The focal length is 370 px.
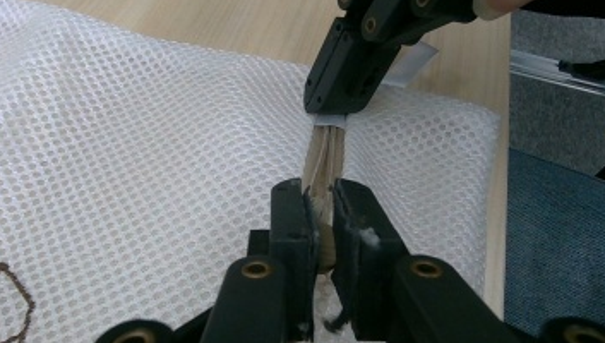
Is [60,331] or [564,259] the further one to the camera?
[564,259]

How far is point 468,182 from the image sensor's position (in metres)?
0.151

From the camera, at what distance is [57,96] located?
0.162 meters

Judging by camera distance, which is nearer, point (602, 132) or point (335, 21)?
point (335, 21)

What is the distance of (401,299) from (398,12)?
9.2 centimetres

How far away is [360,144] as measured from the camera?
0.159 meters

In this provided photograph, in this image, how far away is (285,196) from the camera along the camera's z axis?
0.097 meters

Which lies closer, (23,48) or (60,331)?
(60,331)

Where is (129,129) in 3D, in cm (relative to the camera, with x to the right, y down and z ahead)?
(-7.6, -1.8, 16.1)

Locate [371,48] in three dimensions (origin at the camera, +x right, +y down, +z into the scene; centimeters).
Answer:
(2.5, -4.5, 13.8)

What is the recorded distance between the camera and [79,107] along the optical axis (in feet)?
0.537

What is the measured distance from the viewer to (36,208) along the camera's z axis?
5.54 inches

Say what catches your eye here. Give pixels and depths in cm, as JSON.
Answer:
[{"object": "zipper", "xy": [323, 172], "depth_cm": 14.9}]

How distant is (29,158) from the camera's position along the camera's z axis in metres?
0.149

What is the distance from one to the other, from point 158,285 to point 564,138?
101.9 cm

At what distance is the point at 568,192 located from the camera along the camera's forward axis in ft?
0.681

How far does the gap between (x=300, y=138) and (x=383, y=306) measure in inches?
3.83

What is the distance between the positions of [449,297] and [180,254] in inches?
4.06
